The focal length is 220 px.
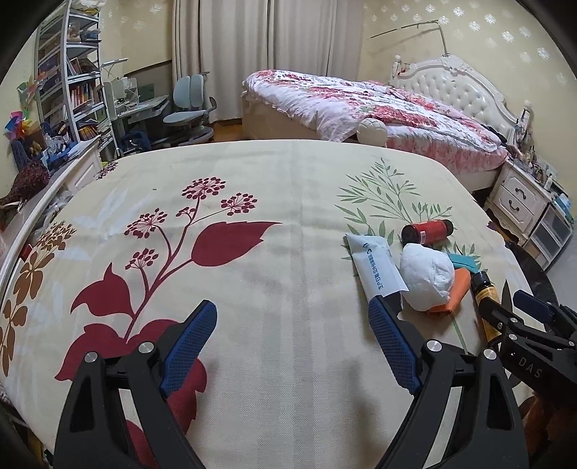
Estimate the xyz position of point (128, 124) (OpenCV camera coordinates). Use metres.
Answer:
(-1.473, -1.081, 1.405)

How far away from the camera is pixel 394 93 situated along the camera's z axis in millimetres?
1576

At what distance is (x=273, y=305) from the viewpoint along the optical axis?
153 millimetres

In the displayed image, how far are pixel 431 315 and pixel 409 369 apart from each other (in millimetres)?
108

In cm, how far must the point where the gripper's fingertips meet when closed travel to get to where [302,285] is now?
3.6

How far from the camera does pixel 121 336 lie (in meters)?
0.121

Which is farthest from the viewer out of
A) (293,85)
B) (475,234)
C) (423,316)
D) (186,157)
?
(293,85)

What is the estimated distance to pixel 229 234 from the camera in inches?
7.89

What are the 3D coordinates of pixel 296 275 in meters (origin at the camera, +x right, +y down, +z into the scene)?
(0.005, 0.025, 0.171)

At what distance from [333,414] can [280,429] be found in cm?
3.2

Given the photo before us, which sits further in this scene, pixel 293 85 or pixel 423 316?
pixel 293 85

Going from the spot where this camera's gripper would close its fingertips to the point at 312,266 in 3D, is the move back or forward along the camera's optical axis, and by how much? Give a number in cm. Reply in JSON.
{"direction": "forward", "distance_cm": 4.8}

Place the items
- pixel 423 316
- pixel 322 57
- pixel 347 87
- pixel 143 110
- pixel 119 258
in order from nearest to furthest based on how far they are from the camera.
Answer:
pixel 423 316, pixel 119 258, pixel 347 87, pixel 143 110, pixel 322 57

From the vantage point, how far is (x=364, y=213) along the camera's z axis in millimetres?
229

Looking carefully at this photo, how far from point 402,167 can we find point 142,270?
396 millimetres

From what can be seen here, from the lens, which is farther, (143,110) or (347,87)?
(143,110)

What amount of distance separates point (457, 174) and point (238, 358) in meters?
1.316

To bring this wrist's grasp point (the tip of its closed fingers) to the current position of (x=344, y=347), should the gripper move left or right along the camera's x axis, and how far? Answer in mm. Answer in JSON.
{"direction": "right", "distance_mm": 36}

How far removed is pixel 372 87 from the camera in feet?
5.776

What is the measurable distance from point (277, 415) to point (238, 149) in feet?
1.209

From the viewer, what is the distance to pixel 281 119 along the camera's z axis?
3.278 feet

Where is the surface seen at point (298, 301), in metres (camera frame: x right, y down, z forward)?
(0.006, 0.042, 0.155)

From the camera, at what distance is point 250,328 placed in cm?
13.9

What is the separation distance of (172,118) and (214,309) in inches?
92.67

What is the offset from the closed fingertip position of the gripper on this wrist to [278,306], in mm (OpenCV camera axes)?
(-8, 10, 21)

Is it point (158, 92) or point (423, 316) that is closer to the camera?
point (423, 316)

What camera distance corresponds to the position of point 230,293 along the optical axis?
158 mm
